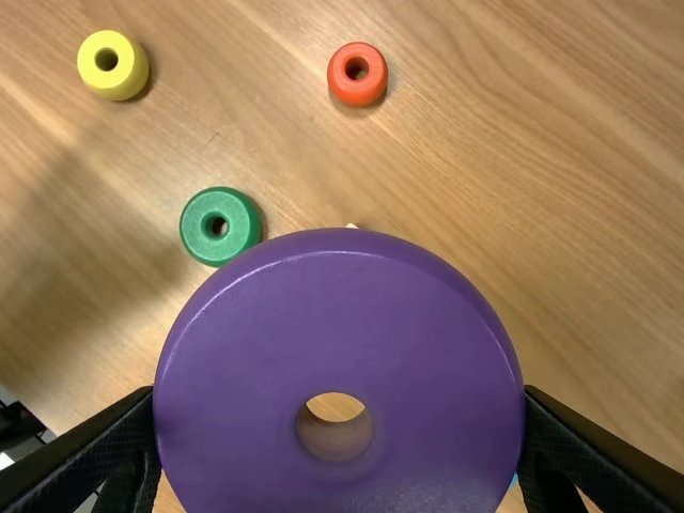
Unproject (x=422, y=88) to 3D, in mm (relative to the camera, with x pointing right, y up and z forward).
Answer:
(65, 127, 307)

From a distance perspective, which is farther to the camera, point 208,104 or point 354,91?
point 208,104

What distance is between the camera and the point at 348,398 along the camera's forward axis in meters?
0.31

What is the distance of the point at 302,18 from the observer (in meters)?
0.31

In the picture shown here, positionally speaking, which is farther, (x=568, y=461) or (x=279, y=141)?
(x=279, y=141)

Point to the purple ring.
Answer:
(330, 310)

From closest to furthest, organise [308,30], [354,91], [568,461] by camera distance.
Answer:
[568,461] → [354,91] → [308,30]

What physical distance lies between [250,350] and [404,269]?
32mm

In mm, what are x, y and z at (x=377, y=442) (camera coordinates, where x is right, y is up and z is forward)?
(8, -37, 82)

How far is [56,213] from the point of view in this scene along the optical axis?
1.046 feet

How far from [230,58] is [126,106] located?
3.48 inches

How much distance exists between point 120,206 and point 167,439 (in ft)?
0.92

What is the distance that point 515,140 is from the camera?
0.30 metres

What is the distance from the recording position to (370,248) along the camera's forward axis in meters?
0.07

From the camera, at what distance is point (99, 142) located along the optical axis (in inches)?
12.50

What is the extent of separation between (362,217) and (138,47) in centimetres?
20.7

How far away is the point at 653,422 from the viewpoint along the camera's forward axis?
30.0cm

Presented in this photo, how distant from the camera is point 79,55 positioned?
0.975 ft
